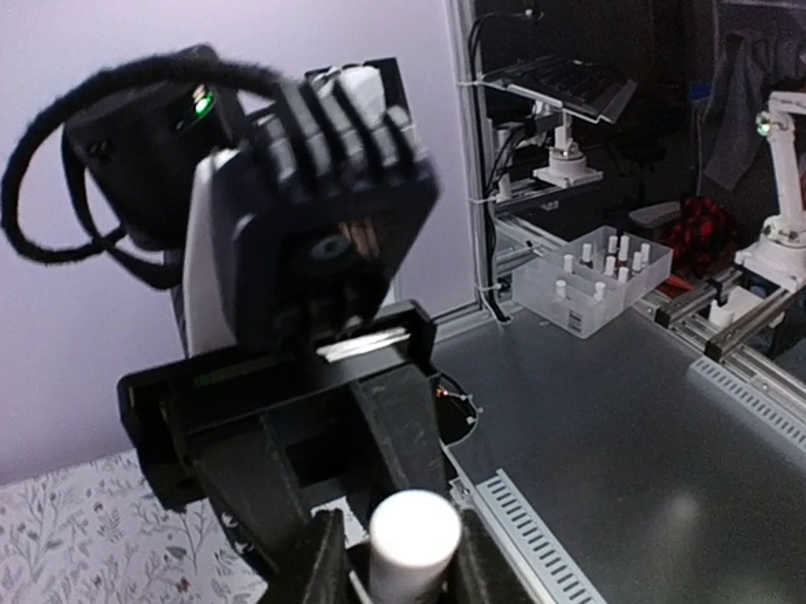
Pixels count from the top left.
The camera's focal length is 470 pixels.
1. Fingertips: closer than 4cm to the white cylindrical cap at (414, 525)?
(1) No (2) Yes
2
